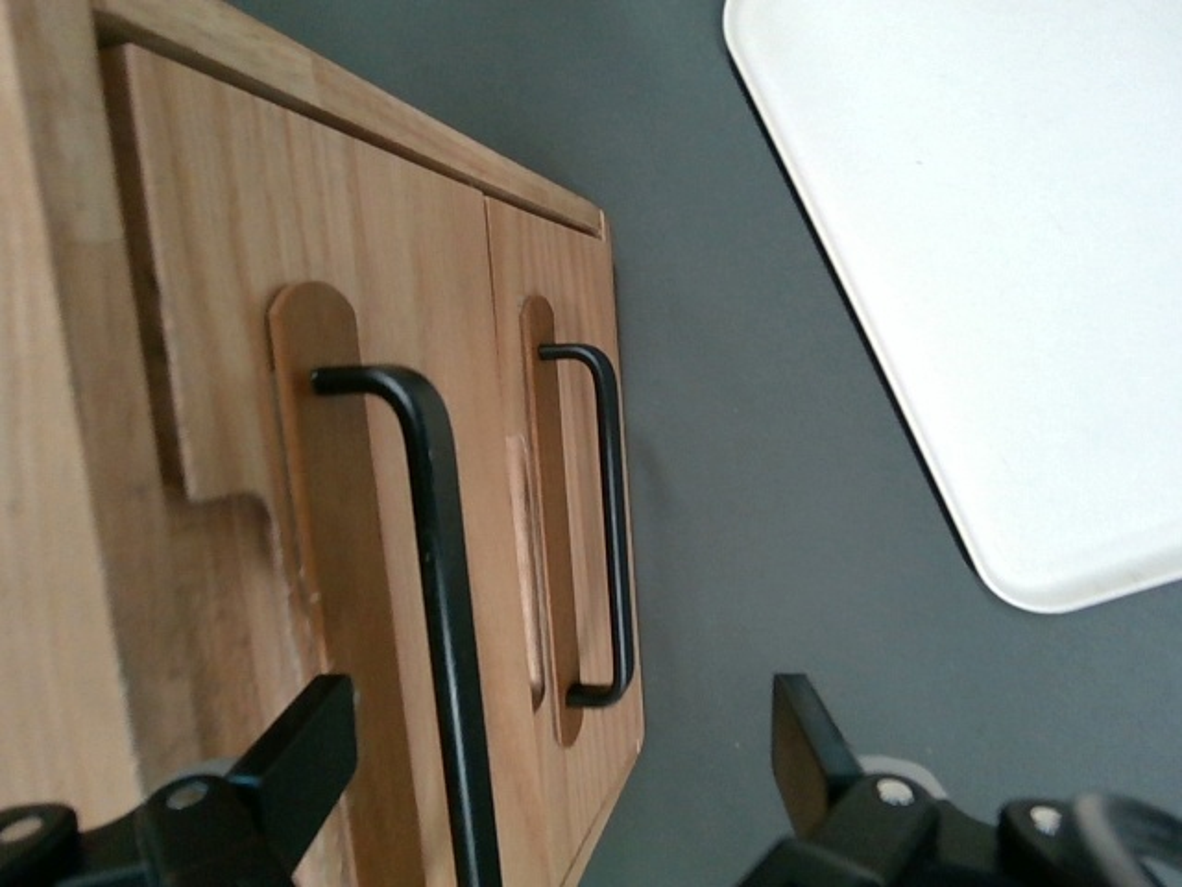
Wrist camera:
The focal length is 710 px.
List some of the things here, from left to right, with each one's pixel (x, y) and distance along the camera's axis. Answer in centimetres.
- wooden cabinet: [200, 209], 14.4 cm
- white tray: [992, 189], 35.0 cm

